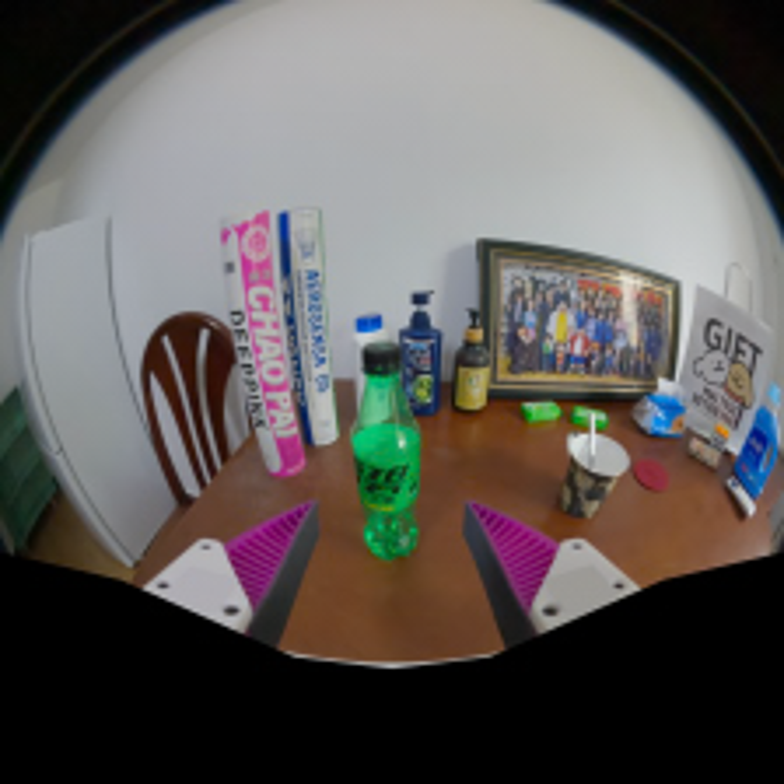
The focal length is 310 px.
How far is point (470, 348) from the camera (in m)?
0.573
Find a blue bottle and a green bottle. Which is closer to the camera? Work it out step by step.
Blue bottle: pixel (421, 344), depth ≈ 55.1 cm
Green bottle: pixel (386, 435), depth ≈ 25.2 cm
Comparison: 25.2 < 55.1
Answer: green bottle
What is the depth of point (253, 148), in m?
0.534
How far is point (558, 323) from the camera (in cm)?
60.9
